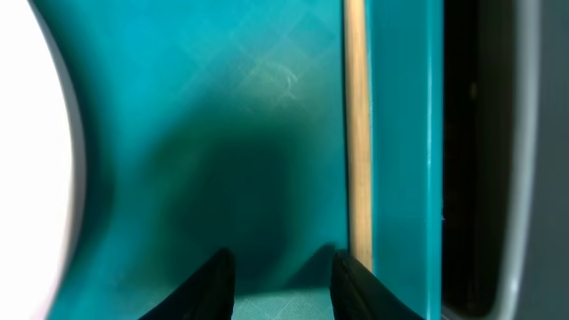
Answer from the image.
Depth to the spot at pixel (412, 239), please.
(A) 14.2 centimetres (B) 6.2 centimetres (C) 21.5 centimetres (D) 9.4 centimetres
D

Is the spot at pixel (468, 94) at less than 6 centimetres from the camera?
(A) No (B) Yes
A

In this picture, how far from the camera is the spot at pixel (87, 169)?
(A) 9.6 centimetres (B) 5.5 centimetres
A

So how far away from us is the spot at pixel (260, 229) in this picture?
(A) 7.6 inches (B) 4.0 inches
B

